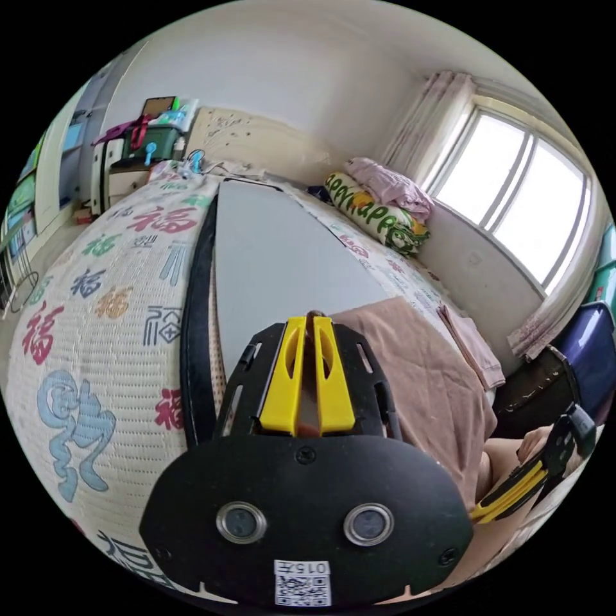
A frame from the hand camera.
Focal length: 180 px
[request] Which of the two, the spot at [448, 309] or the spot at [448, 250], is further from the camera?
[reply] the spot at [448, 250]
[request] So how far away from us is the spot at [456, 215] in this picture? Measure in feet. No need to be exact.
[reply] 4 ft
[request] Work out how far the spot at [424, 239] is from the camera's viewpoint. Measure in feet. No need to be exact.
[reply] 5 ft
